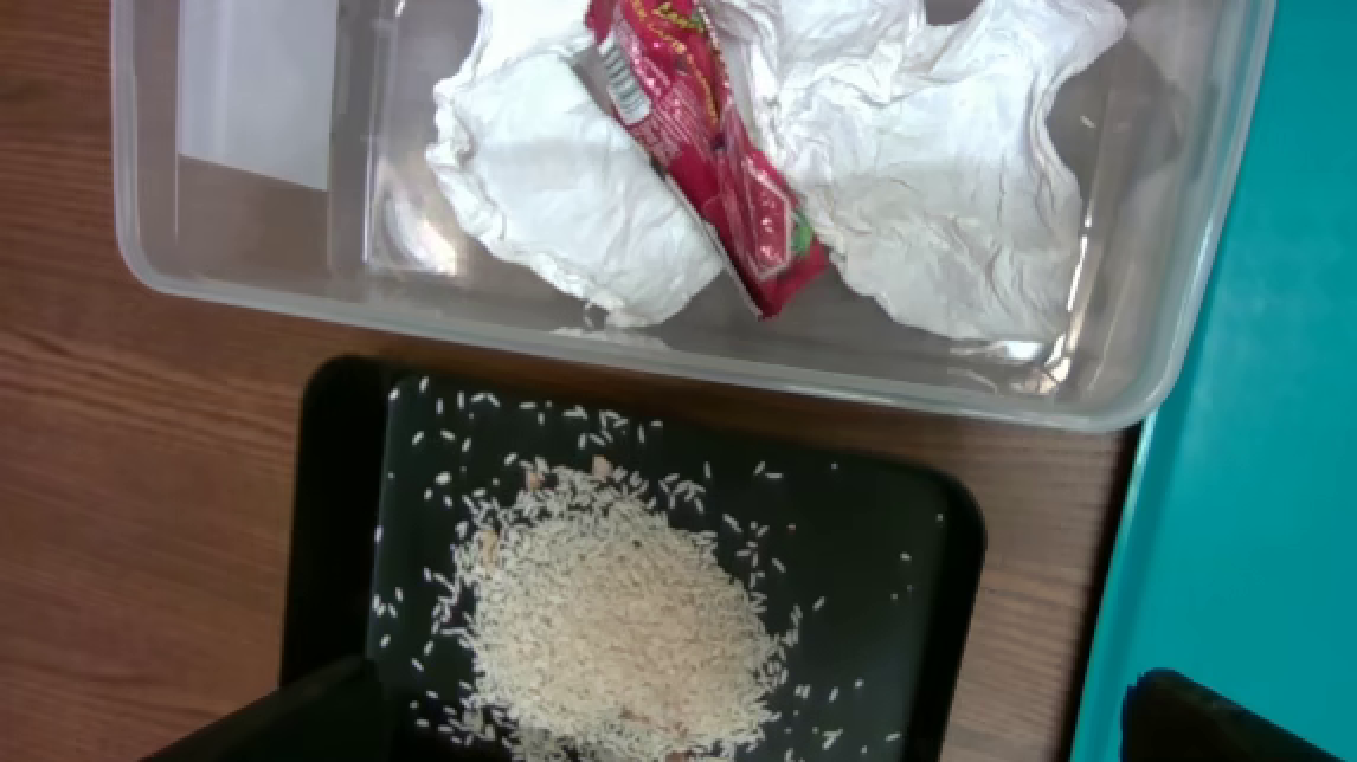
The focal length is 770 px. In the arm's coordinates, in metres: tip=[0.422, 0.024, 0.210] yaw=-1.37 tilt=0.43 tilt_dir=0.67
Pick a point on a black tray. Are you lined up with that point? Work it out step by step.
Black tray: pixel (870, 509)
Where the gripper would land: (864, 474)
Error right in the image ≈ 0.002 m
Error up in the image ≈ -0.015 m
Image right, in the arm's axes = (cos(yaw), sin(yaw)) = (cos(-1.37), sin(-1.37)) = (0.199, -0.980)
Image up, in the arm's axes = (-sin(yaw), cos(yaw)) = (0.980, 0.199)
Move = error right * image right + error up * image up = 0.002 * (0.199, -0.980) + (-0.015) * (0.980, 0.199) = (-0.014, -0.005) m
New position = tip + move = (0.422, 0.024) + (-0.014, -0.005) = (0.408, 0.019) m
Length of the move = sqrt((-0.014)^2 + (-0.005)^2) = 0.015 m
Lined up (within 0.02 m)? 0.015 < 0.02, so yes
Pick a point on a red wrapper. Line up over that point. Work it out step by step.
Red wrapper: pixel (659, 55)
Where the gripper would land: (864, 474)
Error right in the image ≈ -0.072 m
Error up in the image ≈ 0.149 m
Image right, in the arm's axes = (cos(yaw), sin(yaw)) = (cos(-1.37), sin(-1.37)) = (0.199, -0.980)
Image up, in the arm's axes = (-sin(yaw), cos(yaw)) = (0.980, 0.199)
Move = error right * image right + error up * image up = -0.072 * (0.199, -0.980) + 0.149 * (0.980, 0.199) = (0.132, 0.100) m
New position = tip + move = (0.422, 0.024) + (0.132, 0.100) = (0.554, 0.124) m
Length of the move = sqrt(0.132^2 + 0.100^2) = 0.166 m
Lined up before moving (within 0.02 m)? 0.166 >= 0.02, so no
